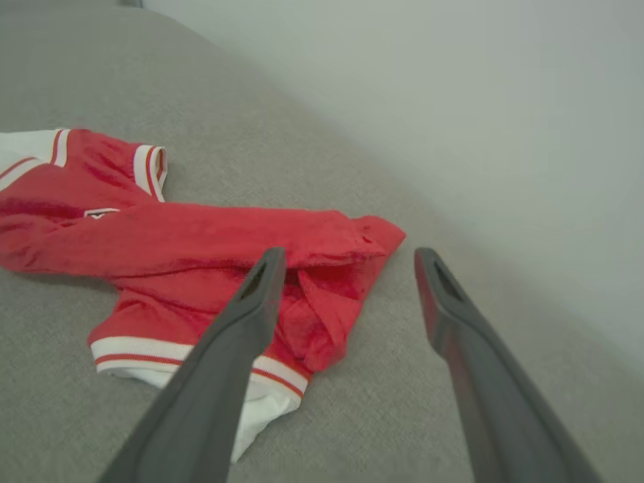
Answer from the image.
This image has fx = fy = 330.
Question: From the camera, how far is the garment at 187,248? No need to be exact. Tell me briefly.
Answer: It's roughly 22 cm from the lens.

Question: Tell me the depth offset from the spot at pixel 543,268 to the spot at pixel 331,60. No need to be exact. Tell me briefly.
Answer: Around 9 cm deeper.

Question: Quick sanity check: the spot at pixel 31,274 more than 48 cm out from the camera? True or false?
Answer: false

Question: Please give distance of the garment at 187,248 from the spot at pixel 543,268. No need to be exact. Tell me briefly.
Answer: Approximately 50 cm.

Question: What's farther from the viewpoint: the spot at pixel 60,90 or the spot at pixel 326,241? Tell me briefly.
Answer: The spot at pixel 60,90 is farther.

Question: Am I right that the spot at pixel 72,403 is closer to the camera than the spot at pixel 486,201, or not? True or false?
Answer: true

